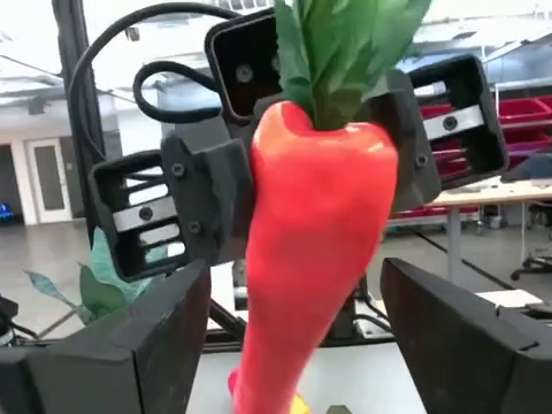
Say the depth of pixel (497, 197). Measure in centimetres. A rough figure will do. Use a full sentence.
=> The distance between the lens and pixel (497, 197) is 227 centimetres.
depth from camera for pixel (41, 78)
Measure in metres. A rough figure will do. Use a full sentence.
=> In camera coordinates, pixel (41, 78) has a depth of 4.21 metres.
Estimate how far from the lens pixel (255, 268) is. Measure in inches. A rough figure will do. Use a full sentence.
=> The range from the camera to pixel (255, 268) is 4 inches.
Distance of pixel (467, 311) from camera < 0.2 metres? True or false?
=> True
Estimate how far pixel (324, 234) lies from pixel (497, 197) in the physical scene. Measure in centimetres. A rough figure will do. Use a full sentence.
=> A straight line from pixel (497, 197) to pixel (324, 234) would be 253 centimetres long.
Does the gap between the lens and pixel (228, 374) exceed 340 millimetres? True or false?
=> True
